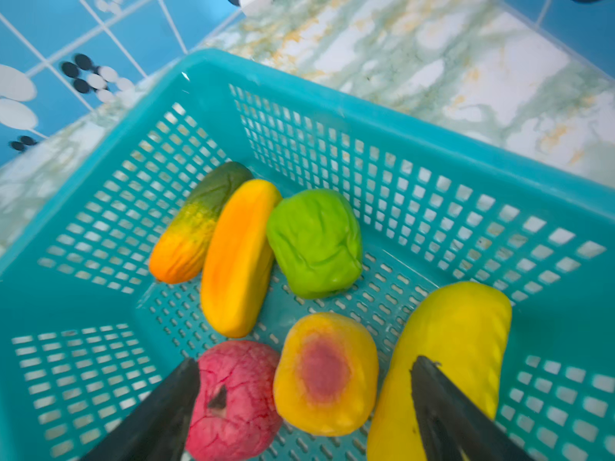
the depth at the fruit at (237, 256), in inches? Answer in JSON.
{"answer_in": 8.0}

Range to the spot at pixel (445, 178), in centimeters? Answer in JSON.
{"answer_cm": 14.5}

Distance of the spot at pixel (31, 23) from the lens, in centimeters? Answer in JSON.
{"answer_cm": 35.0}

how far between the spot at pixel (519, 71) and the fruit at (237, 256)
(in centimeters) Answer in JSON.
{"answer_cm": 30.6}

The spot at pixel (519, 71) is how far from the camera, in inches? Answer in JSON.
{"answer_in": 9.6}

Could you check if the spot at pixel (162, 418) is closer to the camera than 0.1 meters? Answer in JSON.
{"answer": true}

